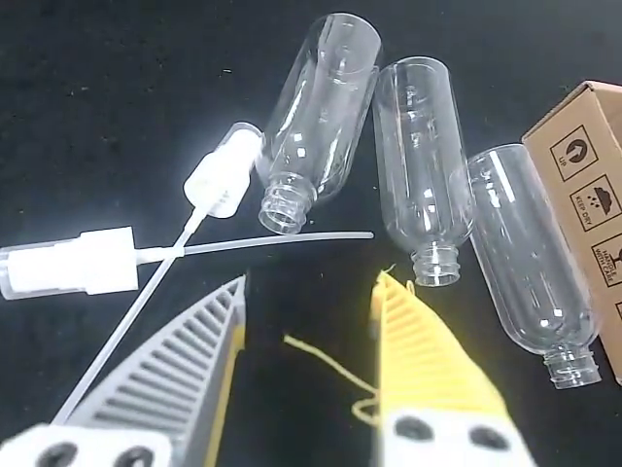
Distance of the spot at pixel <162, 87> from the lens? about 22.1 centimetres
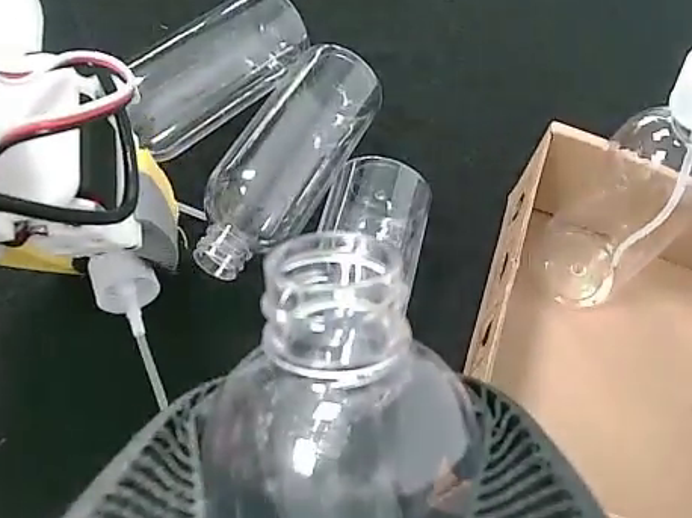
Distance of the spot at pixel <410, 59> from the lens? about 35.3 centimetres
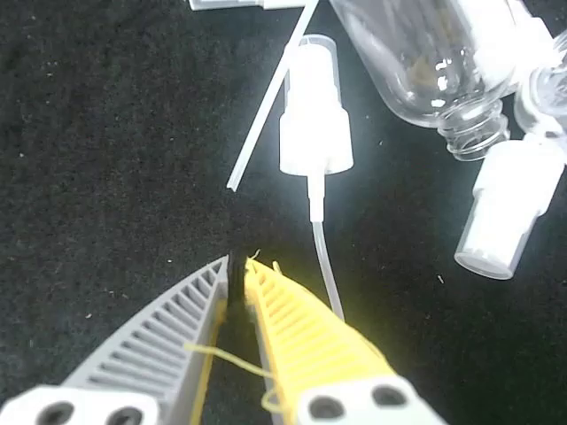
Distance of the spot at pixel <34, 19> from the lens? about 14.4 centimetres
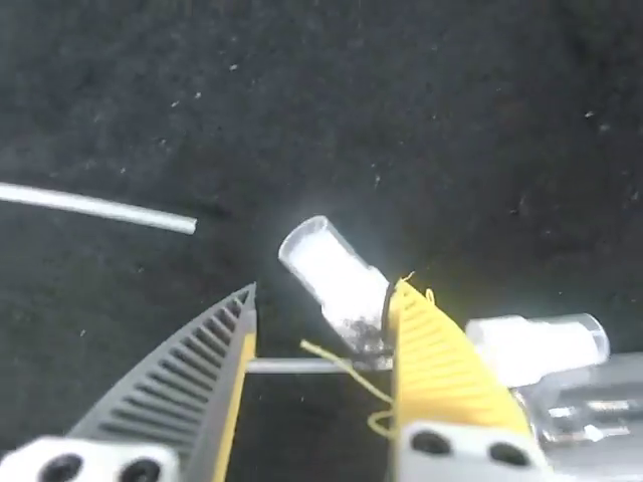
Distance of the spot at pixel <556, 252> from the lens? about 15.4 centimetres
